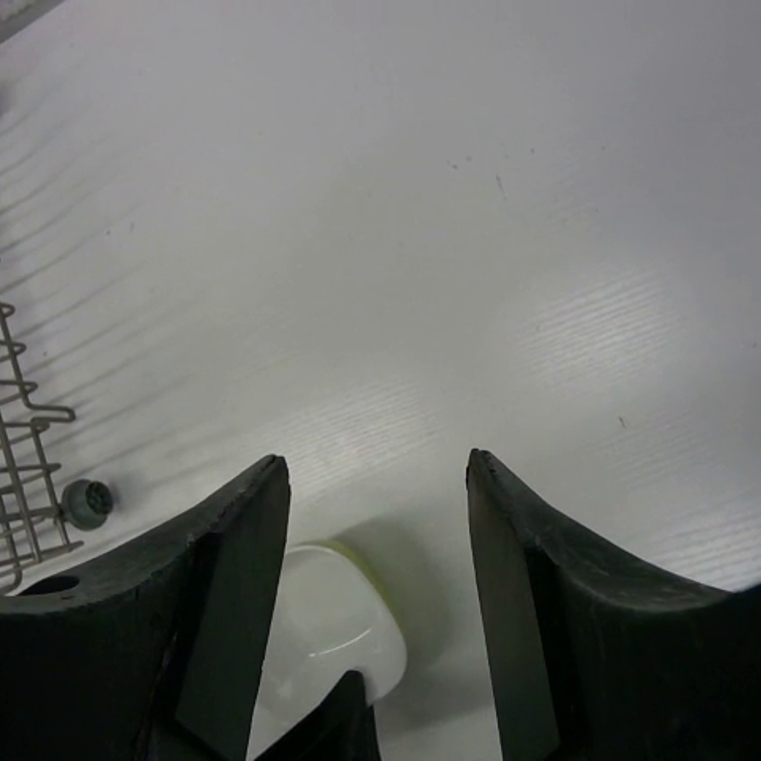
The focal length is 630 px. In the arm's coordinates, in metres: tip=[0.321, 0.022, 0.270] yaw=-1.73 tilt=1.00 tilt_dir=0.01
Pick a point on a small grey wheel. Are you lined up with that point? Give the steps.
Small grey wheel: at (87, 500)
Where the gripper would land, going straight down: (494, 453)
Gap right in the image ≈ -0.267 m
Gap up in the image ≈ -0.028 m
Image right, in the arm's axes = (cos(yaw), sin(yaw)) = (cos(-1.73), sin(-1.73)) = (-0.159, -0.987)
Image up, in the arm's axes = (-sin(yaw), cos(yaw)) = (0.987, -0.159)
Move = gap right × image right + gap up × image up = -0.267 × (-0.159, -0.987) + (-0.028) × (0.987, -0.159) = (0.015, 0.268) m
New position = tip + move = (0.321, 0.022) + (0.015, 0.268) = (0.336, 0.290) m
Distance to move = √(0.015² + 0.268²) = 0.268 m
Lined up (within 0.02 m)? 0.268 ≥ 0.02, so no
